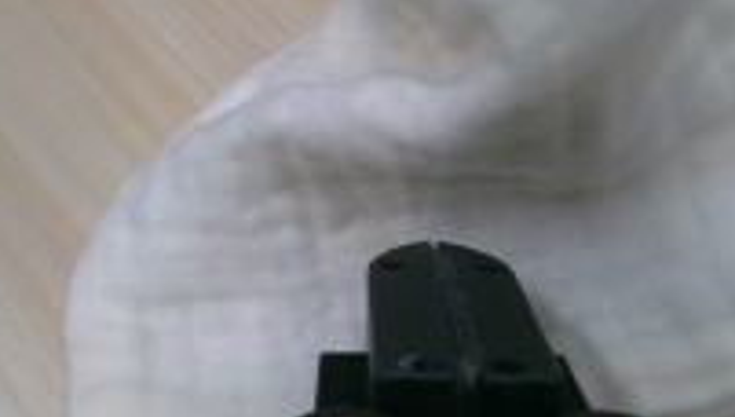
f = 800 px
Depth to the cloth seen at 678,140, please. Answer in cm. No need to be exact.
11 cm

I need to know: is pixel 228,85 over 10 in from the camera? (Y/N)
N

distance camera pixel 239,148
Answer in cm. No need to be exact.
11 cm

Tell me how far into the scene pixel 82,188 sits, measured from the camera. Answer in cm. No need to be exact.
13 cm

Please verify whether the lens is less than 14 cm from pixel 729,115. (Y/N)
Y

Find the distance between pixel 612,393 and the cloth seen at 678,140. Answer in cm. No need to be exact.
4 cm

